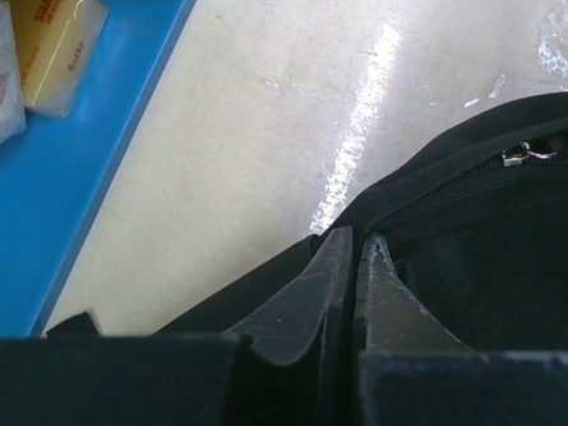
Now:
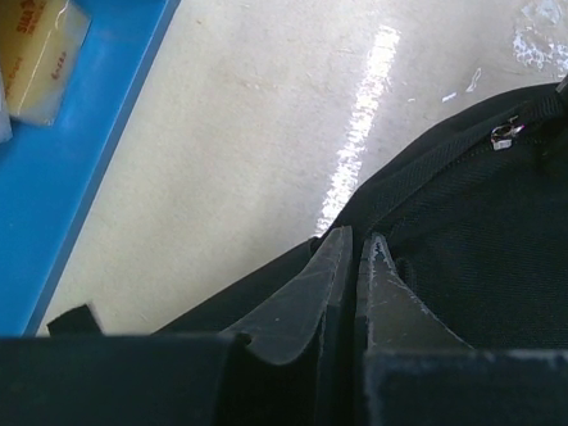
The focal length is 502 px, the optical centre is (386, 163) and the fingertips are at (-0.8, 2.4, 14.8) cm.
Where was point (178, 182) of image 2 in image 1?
[193, 180]
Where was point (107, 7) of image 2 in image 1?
out of view
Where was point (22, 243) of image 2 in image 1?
[32, 238]
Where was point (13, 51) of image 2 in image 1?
[30, 41]
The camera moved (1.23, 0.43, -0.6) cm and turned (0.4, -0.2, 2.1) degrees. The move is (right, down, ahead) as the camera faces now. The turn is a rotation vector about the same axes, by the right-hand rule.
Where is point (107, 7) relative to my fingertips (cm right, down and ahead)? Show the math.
In image 1: out of view, so can't triangulate
Estimated depth ≈ 29.1 cm
Right of the camera ≈ -16.4 cm
Down from the camera ≈ -9.2 cm
Offset = (right, down, depth) − fingertips = (-16.4, -9.2, 29.1) − (-0.8, 2.4, 14.8) = (-15.6, -11.6, 14.3) cm
Between the fingers? no
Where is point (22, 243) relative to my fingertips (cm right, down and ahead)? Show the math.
In image 1: (32, 238)
Lens distortion: small
Corrected for the turn = (32, 238) rotated by (-0.4, 0.2, -2.1) degrees = (37, 254)
Shift in x = 37 − 22 = 15 px
Pixels from centre = 37 − 386 = -349 px
Depth = (focal length × move right − pixels from centre × move ahead) ÷ shift = (502 × 1.23 − (-349) × (-0.6)) ÷ 15 = (617.46 − 209.4) ÷ 15 = 408.06 ÷ 15 = 27.2 cm
Right of the camera ≈ -20.1 cm
Down from the camera ≈ 4.4 cm
Offset = (right, down, depth) − fingertips = (-20.1, 4.4, 27.2) − (-0.8, 2.4, 14.8) = (-19.3, 2.0, 12.4) cm
Between the fingers? no
